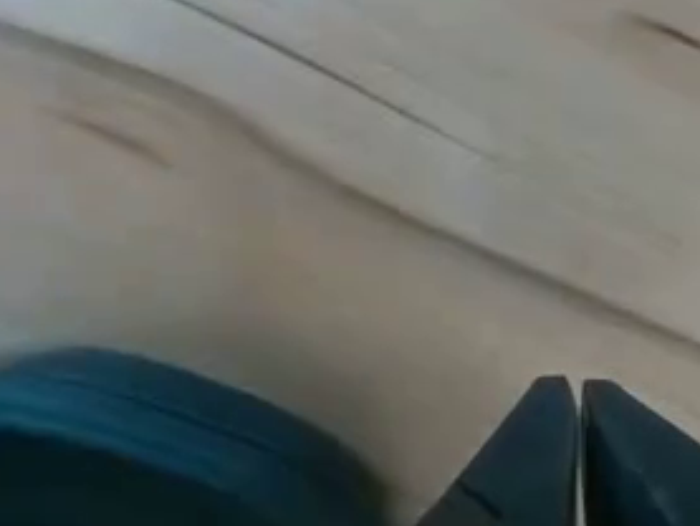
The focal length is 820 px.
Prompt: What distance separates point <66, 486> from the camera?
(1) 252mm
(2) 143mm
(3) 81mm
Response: (2) 143mm

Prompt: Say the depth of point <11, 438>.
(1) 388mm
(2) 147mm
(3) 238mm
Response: (2) 147mm

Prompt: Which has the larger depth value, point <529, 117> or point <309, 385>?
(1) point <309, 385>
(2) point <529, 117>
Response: (1) point <309, 385>

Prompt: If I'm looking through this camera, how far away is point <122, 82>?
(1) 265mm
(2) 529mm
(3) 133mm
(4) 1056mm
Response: (3) 133mm

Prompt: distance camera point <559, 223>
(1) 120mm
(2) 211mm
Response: (1) 120mm

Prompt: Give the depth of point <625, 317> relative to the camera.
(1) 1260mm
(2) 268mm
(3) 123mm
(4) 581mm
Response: (3) 123mm

